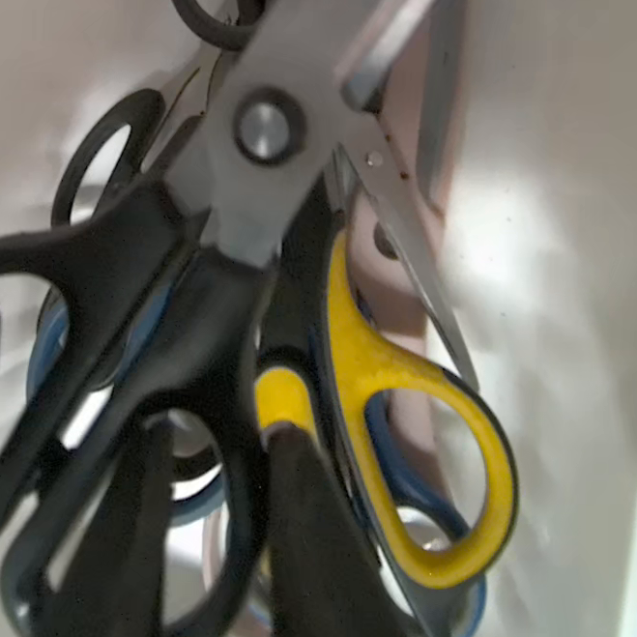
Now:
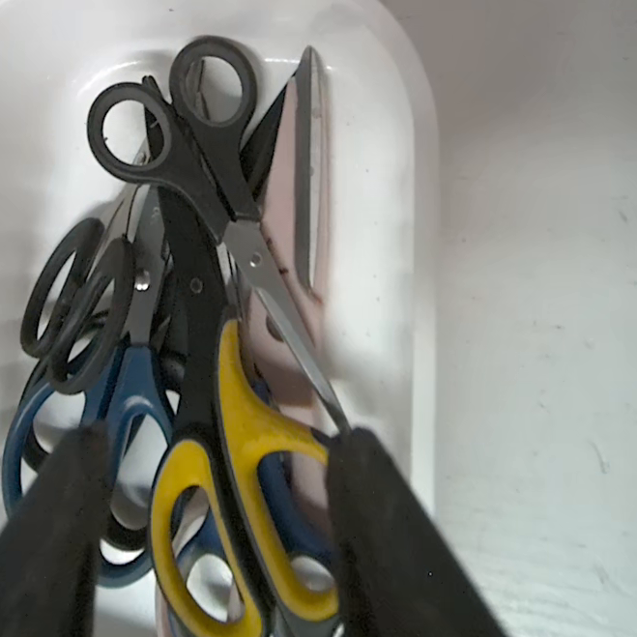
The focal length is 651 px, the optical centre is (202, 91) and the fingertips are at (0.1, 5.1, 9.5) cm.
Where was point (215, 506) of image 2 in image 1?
[317, 444]
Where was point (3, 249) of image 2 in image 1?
[37, 113]
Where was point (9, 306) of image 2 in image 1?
[37, 186]
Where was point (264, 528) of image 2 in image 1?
[372, 472]
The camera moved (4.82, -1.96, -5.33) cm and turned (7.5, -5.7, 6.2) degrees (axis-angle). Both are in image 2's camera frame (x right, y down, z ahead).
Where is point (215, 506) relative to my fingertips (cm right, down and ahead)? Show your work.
In image 1: (317, 444)
Lens distortion: small
Without the rotation = (317, 444) rotated by (-7.5, 5.7, -6.2) degrees = (445, 555)
Parallax in x = 445 - 215 = 230 px
Pixels from centre = 445 - 202 = 243 px
Depth = (focal length * move right - pixels from centre * move ahead) / parallax = (651 * 4.82 - 243 * (-5.33)) / 230 = (3137.82 - (-1295.19)) / 230 = 4433.01 / 230 = 19.3 cm
Right of the camera: about 0.4 cm
Down from the camera: about 11.5 cm
From the fingertips = (right, down, depth) - fingertips = (0.4, 11.5, 19.3) - (0.1, 5.1, 9.5) = (0.3, 6.4, 9.8) cm
Between the fingers? no
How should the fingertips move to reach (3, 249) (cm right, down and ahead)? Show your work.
In image 1: (37, 113)
Lens distortion: small
Without the rotation = (37, 113) rotated by (-7.5, 5.7, -6.2) degrees = (110, 212)
Parallax in x = 110 - 3 = 107 px
Pixels from centre = 110 - 202 = -92 px
Depth = (focal length * move right - pixels from centre * move ahead) / parallax = (651 * 4.82 - (-92) * (-5.33)) / 107 = (3137.82 - 490.36) / 107 = 2647.46 / 107 = 24.7 cm
Right of the camera: about -7.6 cm
Down from the camera: about 5.6 cm
From the fingertips = (right, down, depth) - fingertips = (-7.6, 5.6, 24.7) - (0.1, 5.1, 9.5) = (-7.7, 0.5, 15.2) cm
Between the fingers? no
